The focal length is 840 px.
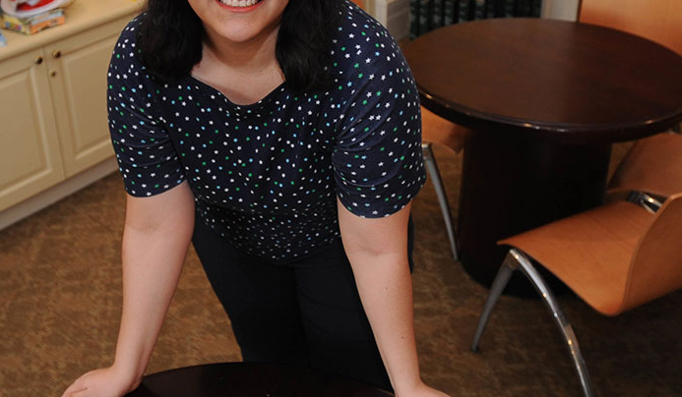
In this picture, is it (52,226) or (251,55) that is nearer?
(251,55)

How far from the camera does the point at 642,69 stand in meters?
2.49

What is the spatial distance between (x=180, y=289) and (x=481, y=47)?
1247mm

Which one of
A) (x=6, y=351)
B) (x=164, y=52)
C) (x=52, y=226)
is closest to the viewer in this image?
(x=164, y=52)

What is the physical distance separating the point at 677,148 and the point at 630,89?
15.1 inches

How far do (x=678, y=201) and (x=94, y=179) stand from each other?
2376 mm

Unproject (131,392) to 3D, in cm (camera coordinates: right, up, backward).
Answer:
(-34, -32, -135)

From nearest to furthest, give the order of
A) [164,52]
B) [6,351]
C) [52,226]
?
1. [164,52]
2. [6,351]
3. [52,226]

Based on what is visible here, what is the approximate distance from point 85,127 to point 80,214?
0.34 meters

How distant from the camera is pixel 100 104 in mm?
3227

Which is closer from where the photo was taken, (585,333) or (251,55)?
(251,55)

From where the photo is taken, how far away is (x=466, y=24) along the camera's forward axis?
288cm

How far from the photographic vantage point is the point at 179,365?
2.41 m

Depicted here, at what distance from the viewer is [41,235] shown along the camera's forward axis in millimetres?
3050

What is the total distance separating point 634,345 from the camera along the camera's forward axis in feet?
8.34

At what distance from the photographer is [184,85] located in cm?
129

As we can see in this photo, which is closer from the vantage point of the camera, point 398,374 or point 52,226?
point 398,374

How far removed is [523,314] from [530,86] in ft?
2.41

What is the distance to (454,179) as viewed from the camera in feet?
11.2

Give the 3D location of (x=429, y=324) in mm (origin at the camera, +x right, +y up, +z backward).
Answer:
(269, -388, -2611)

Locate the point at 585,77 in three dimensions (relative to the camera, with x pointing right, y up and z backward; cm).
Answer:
(69, 35, -244)

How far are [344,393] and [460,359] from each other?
3.90 feet

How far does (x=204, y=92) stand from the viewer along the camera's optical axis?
1289 mm
